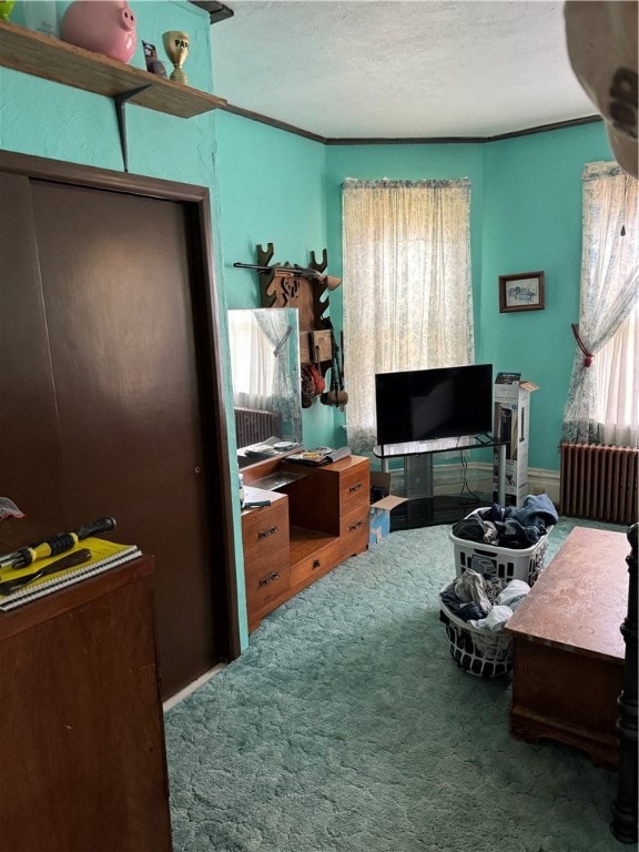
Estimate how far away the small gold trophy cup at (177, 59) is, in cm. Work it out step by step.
Endpoints: (176, 30), (176, 82)
Real size ≈ 16.3 cm
Size in the image = 82 - 30 = 52 px
Focal length ≈ 620 px
Distance = focal length * real size / size in the image = 620 * 16.3 / 52 = 194.3 cm
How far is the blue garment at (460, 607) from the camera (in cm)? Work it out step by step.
Endpoints: (440, 592), (484, 618)
Real size ≈ 19.9 cm
Size in the image = sqrt((484 - 440)^2 + (618 - 592)^2) = 51 px
Distance = focal length * real size / size in the image = 620 * 19.9 / 51 = 241.9 cm
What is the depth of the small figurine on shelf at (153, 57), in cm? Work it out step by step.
Endpoints: (143, 41), (166, 78)
Real size ≈ 14.0 cm
Size in the image = sqrt((166 - 143)^2 + (78 - 41)^2) = 44 px
Distance = focal length * real size / size in the image = 620 * 14.0 / 44 = 197.3 cm
